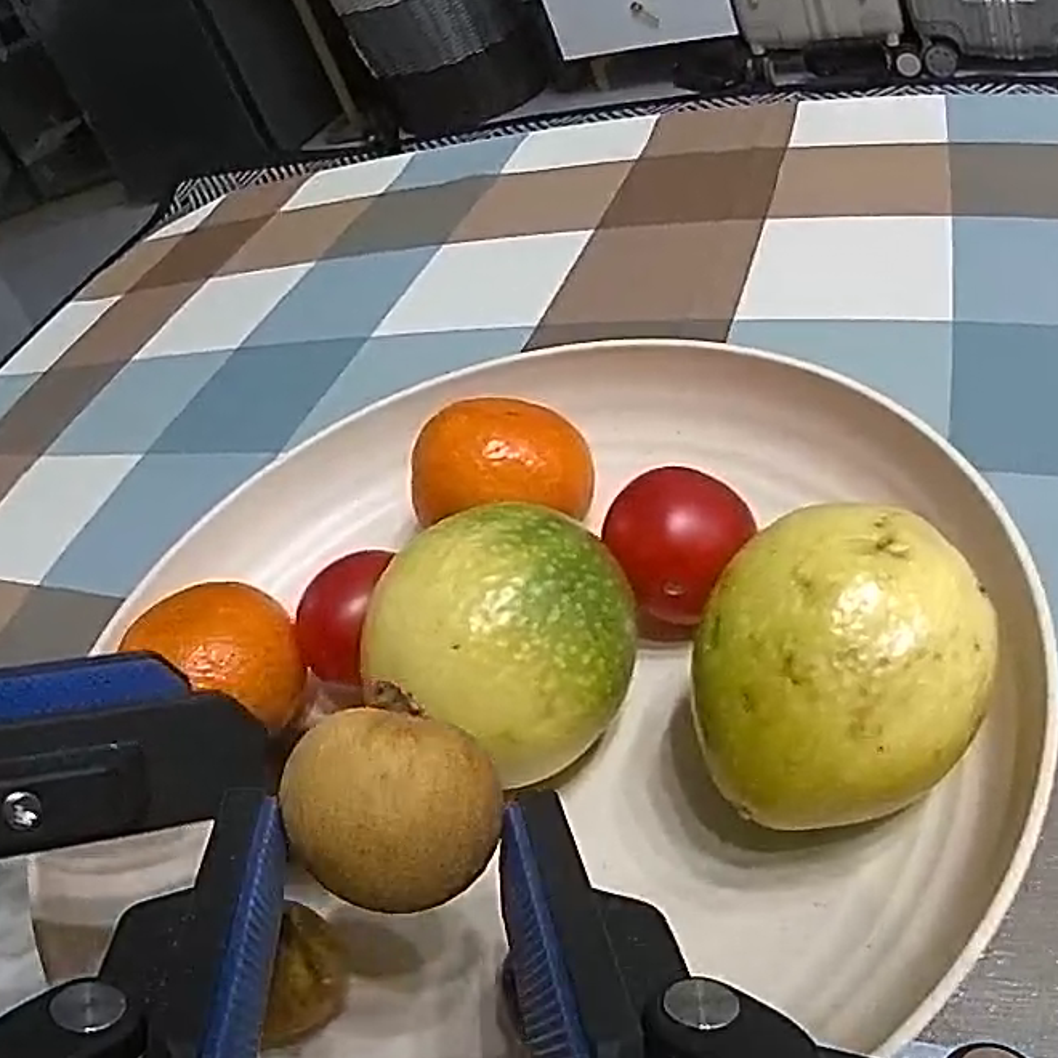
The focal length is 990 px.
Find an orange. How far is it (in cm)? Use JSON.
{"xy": [488, 451], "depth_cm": 20.7}
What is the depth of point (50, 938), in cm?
16.7
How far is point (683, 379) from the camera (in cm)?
22.1
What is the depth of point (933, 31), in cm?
125.9
